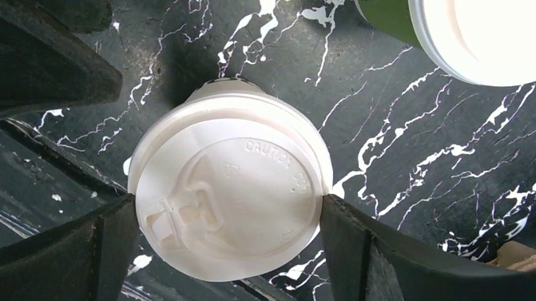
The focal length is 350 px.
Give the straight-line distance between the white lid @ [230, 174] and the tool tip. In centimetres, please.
1.8 centimeters

